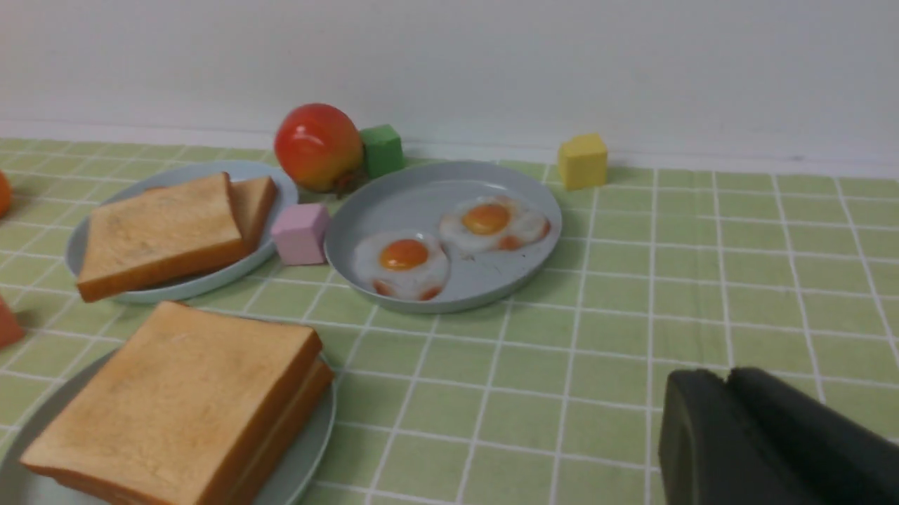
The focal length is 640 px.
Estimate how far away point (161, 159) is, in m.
0.670
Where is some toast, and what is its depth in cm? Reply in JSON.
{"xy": [151, 439], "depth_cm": 33.1}
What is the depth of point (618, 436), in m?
0.360
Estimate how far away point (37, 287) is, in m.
0.517
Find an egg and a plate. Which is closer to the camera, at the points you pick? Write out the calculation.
Egg: pixel (401, 261), depth ≈ 48.5 cm
Plate: pixel (404, 200), depth ≈ 56.0 cm
Comparison: 48.5 < 56.0
Closer to the camera: egg
